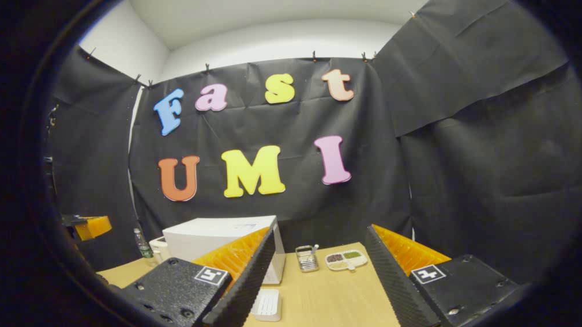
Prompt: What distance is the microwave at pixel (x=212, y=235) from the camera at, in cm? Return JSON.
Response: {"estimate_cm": 57.8}

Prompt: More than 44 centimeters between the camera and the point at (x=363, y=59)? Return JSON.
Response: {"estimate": true}

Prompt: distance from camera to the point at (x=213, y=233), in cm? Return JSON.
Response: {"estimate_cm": 60.8}

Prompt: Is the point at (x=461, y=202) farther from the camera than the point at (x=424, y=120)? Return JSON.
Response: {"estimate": false}

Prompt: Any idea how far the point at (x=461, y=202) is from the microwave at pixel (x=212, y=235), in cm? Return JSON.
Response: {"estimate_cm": 102.0}

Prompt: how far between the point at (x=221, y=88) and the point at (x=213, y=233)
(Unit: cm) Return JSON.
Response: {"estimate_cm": 100.4}

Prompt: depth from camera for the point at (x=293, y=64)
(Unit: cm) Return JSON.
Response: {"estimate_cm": 109.5}

